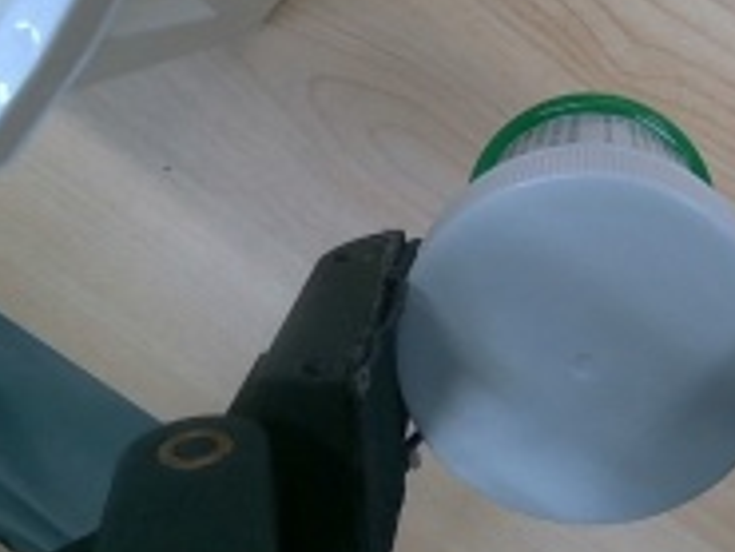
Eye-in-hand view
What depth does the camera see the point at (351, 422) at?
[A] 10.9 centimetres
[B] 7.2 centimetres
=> B
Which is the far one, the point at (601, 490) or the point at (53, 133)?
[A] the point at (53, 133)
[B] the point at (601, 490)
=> A
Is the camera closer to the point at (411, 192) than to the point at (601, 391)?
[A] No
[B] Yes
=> A
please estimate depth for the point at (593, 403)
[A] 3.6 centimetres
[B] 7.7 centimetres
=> B
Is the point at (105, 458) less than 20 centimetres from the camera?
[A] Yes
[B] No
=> B
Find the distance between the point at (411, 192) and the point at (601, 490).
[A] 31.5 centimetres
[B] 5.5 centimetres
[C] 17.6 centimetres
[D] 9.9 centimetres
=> C
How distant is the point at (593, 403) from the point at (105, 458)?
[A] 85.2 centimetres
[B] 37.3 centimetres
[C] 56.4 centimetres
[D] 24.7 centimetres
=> B
